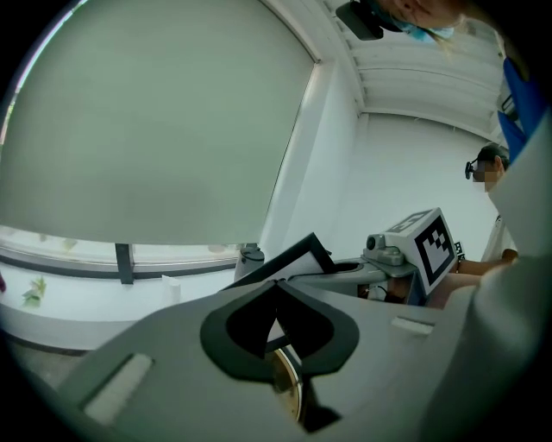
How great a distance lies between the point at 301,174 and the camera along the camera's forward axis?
0.935 metres

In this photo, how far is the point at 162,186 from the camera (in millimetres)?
496

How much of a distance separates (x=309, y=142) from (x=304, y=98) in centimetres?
52.7

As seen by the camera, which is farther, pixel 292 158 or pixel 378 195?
pixel 378 195

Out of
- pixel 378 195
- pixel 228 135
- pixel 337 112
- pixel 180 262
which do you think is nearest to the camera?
pixel 228 135

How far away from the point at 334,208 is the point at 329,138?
2.858 feet

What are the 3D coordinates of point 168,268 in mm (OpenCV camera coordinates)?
(-737, 348, 708)

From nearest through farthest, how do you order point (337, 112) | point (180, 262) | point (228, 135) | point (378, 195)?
point (228, 135) → point (180, 262) → point (337, 112) → point (378, 195)

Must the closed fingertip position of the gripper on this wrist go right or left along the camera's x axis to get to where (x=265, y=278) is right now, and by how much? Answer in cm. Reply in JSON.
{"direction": "left", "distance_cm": 2.1}

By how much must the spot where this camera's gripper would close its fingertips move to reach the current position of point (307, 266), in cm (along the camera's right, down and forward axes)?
(2.8, 0.3, 3.1)

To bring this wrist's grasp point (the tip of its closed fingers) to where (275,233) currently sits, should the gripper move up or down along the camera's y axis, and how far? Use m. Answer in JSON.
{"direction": "down", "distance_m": 0.076}

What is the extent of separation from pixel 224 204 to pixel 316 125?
0.917 m

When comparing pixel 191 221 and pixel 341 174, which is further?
pixel 341 174

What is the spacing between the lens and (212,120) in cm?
55.4

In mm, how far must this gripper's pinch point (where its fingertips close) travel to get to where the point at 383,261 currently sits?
110

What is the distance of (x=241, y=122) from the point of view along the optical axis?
2.207 ft

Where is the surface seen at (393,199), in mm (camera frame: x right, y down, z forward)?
(1529, -227, 1347)

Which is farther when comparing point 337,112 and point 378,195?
point 378,195

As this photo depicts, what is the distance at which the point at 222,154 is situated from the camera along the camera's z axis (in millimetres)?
664

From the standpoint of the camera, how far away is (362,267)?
12.4 centimetres

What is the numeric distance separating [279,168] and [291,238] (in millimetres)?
580

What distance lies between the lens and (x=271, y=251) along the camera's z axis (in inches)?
40.91

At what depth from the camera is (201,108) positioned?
487 millimetres

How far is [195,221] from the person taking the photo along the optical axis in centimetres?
66.9

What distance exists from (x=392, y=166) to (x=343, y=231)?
1157 millimetres

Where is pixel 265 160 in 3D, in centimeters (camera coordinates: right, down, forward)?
(-8.0, -41.7, 89.9)

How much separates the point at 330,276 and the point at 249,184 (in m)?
0.838
